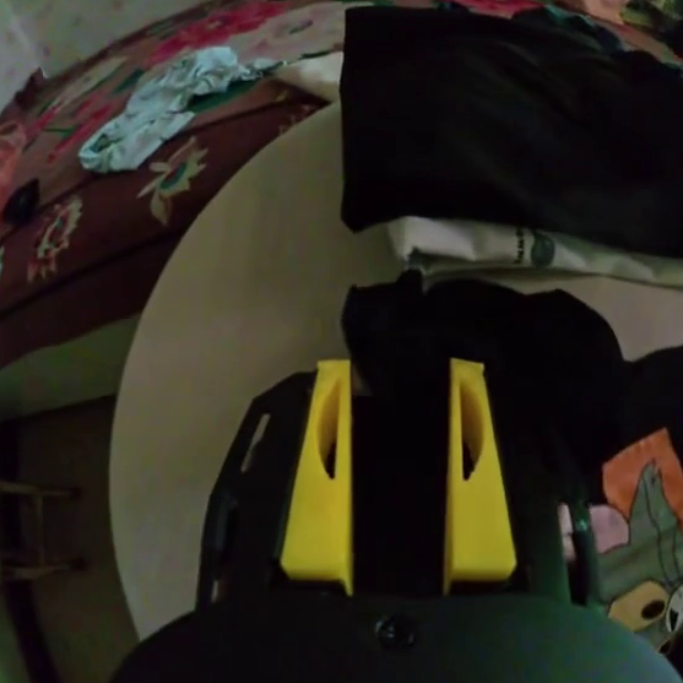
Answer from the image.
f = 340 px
- I need to know if the spot at (x=147, y=375) is closer than 19 cm to the camera. Yes or no?
- no
- i need the depth for the spot at (x=140, y=578)
- 23.6 cm
- What's the depth to the spot at (x=150, y=546)?
- 24.6 cm
- How far into the scene is the spot at (x=546, y=220), counting from the camera?
- 23.0 cm
- please estimate depth for the spot at (x=668, y=158)
- 20.8 cm
- What's the camera's distance to the spot at (x=488, y=108)?
- 22.1 cm
